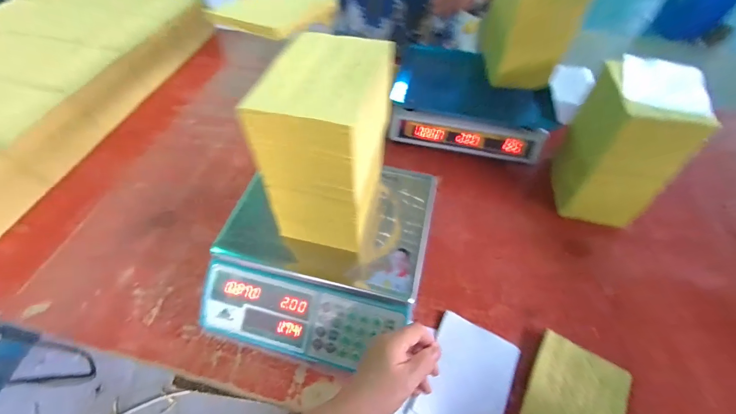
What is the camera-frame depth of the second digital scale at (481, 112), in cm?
70.8
